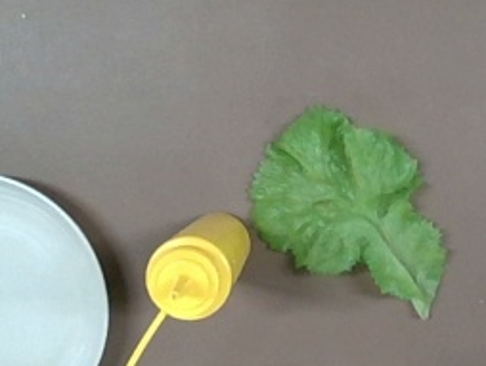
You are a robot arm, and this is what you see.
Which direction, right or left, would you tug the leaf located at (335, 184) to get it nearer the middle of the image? Left.
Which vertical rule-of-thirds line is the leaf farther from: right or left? Left.
